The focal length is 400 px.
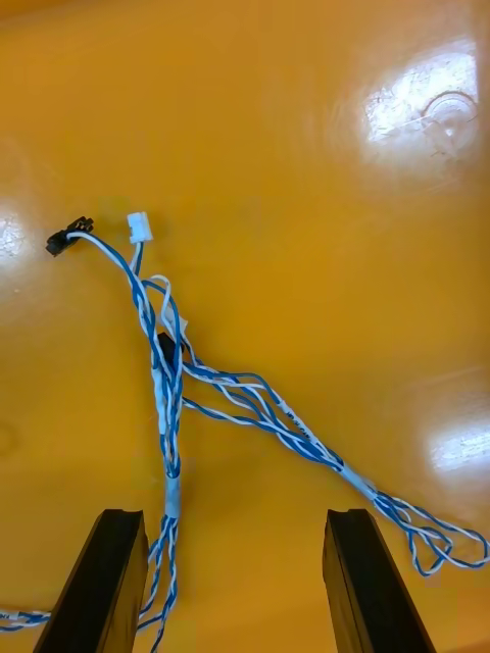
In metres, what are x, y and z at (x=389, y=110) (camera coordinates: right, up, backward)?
(0.044, 0.062, -0.114)

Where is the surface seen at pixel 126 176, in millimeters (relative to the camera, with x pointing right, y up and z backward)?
(-32, 43, -114)

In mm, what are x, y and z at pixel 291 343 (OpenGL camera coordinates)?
(18, -5, -130)

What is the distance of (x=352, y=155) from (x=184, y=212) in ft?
0.170

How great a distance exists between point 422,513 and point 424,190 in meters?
0.116

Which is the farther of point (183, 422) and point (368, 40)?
point (183, 422)

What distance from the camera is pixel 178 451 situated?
0.137 m

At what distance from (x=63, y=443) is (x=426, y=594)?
0.507ft

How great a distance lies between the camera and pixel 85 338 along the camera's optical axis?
4.96 inches

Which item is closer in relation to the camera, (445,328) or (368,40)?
(368,40)

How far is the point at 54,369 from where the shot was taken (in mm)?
128

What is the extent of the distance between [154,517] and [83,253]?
0.096m

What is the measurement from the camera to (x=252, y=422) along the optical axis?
0.131 metres

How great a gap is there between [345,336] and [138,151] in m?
0.084

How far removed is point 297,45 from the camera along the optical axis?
0.356 ft

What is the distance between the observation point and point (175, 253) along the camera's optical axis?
0.397 feet

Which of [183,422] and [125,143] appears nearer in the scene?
[125,143]

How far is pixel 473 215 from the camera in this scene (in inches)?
4.84

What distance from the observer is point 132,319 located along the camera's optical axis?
0.125m

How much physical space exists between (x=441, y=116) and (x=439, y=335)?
0.218 ft

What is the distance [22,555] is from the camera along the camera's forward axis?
146 mm
